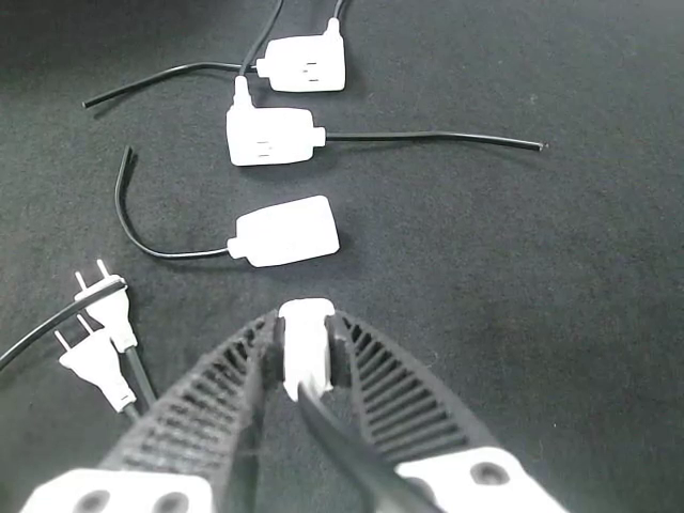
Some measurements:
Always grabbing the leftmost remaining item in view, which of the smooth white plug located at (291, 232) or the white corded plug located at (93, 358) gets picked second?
the smooth white plug
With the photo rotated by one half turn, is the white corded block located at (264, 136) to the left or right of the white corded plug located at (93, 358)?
left
